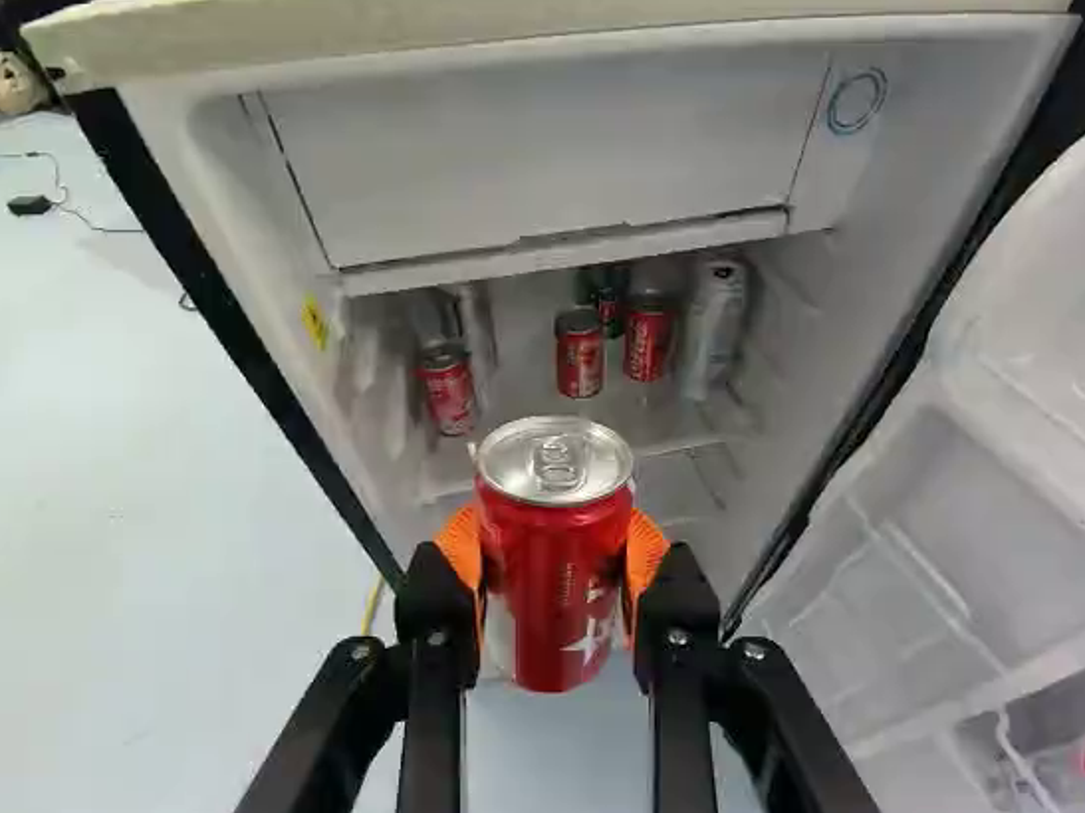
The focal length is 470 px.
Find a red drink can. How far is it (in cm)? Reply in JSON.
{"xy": [552, 558], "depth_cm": 16.5}
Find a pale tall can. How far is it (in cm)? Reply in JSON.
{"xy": [711, 328], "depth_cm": 51.3}
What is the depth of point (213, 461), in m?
1.065
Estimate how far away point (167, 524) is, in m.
0.955
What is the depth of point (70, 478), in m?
1.048
